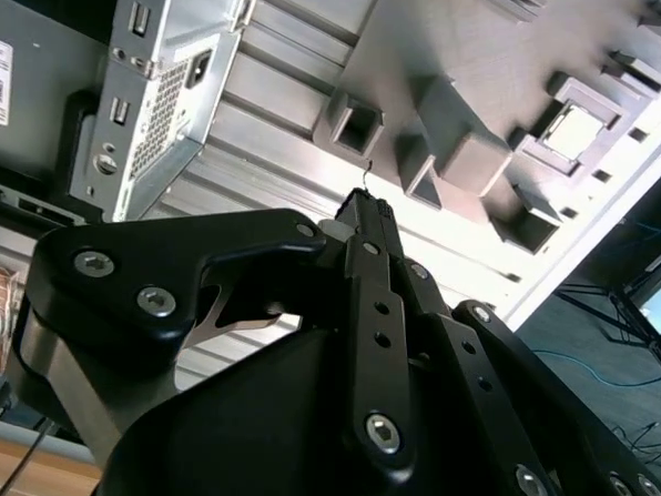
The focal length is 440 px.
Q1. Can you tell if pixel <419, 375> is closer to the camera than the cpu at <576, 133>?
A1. yes

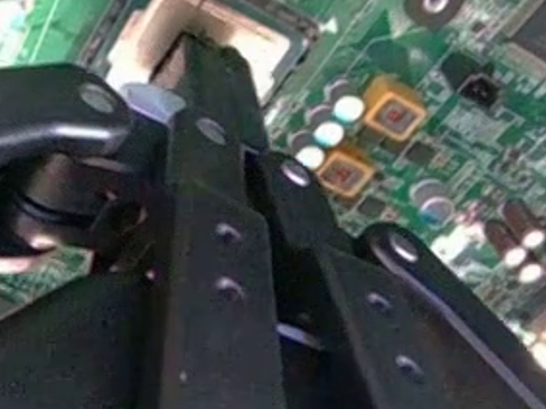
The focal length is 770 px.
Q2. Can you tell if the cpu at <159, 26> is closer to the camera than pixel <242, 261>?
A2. no

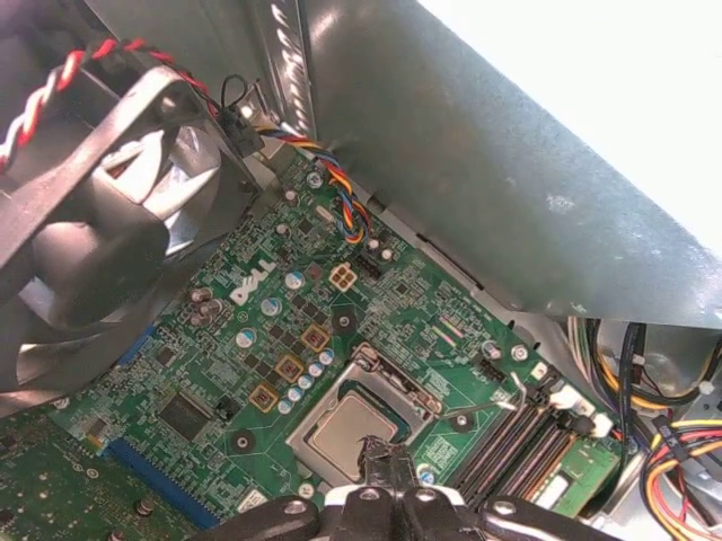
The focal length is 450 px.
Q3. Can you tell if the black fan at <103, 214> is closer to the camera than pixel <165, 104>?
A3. no

